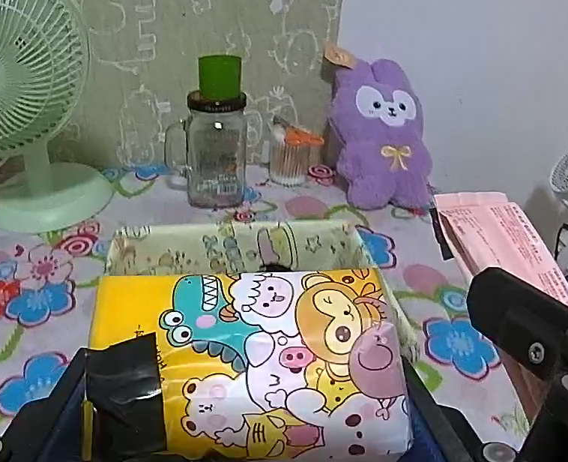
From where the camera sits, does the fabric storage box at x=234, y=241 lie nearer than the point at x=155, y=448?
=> No.
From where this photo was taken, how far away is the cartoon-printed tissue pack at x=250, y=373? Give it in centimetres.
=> 9.9 centimetres.
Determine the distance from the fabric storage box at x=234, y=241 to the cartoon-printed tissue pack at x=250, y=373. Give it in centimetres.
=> 26.9 centimetres.
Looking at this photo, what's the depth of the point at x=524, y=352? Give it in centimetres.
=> 9.8 centimetres.
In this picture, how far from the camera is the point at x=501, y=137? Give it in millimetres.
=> 768 millimetres.
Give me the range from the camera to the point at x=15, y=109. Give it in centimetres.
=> 39.0 centimetres.
